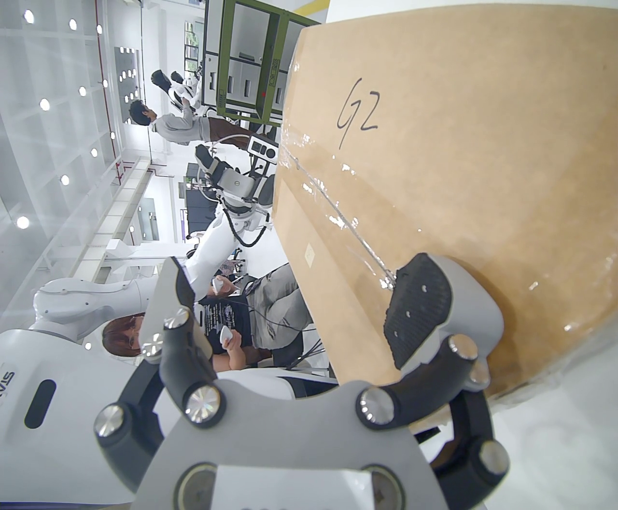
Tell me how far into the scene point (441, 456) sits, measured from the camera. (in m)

0.062 metres

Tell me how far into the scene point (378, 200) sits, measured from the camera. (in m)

0.134 metres

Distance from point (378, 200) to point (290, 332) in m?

0.985 metres

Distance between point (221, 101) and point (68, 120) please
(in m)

4.637 metres

